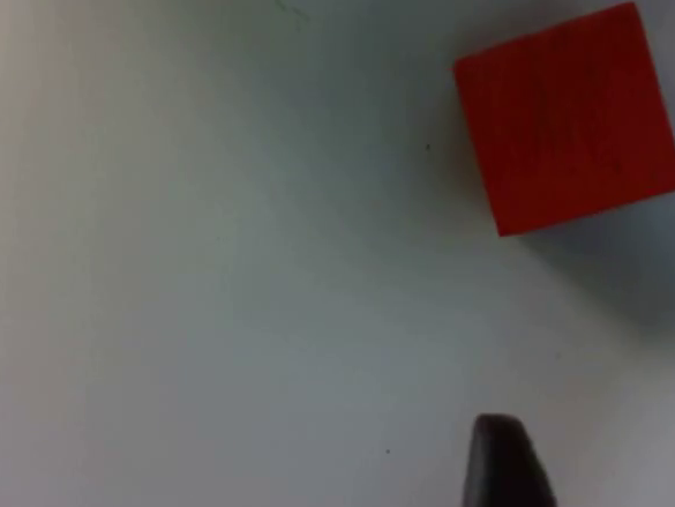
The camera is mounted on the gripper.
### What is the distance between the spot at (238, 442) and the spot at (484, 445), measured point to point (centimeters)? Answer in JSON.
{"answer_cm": 19.5}

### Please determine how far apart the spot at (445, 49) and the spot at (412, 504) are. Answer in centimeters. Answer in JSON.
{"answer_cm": 17.0}

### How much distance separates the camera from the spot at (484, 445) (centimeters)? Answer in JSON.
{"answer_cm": 10.4}

